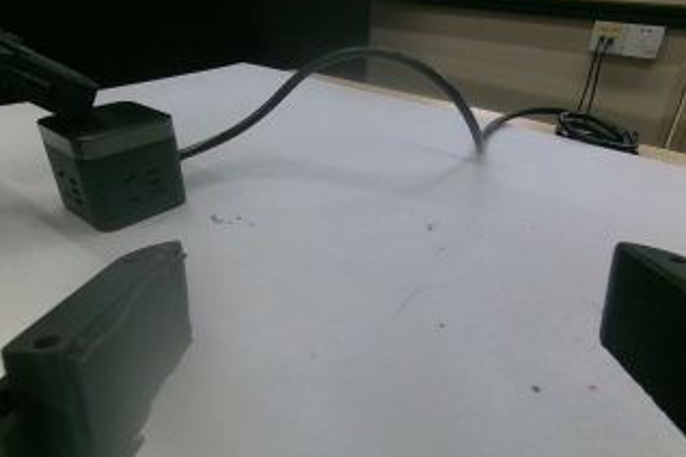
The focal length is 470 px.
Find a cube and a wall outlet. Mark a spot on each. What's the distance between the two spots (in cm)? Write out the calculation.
Cube: pixel (119, 167), depth ≈ 25.9 cm
Wall outlet: pixel (620, 39), depth ≈ 122.1 cm
Gap in the image plane ≈ 95.1 cm
Depth gap = 122.1 - 25.9 = 96.2 cm
Distance = √(gap in the image plane² + depth gap²) = √(95.1² + 96.2²) = 135.3 cm
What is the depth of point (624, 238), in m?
0.272
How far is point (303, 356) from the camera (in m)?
0.188
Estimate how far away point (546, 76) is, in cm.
138.8
